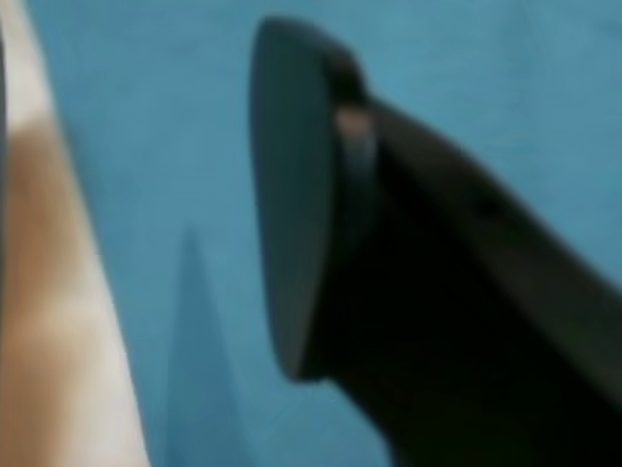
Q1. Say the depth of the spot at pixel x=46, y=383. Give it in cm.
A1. 14.2 centimetres

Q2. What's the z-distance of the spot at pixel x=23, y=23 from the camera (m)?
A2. 0.139 metres

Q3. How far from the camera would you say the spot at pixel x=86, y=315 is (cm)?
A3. 14.4 centimetres

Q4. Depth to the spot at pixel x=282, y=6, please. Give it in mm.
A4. 155 millimetres

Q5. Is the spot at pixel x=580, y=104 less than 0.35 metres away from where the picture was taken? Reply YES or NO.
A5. YES

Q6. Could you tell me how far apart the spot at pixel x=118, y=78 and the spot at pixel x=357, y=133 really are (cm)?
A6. 7.3 centimetres

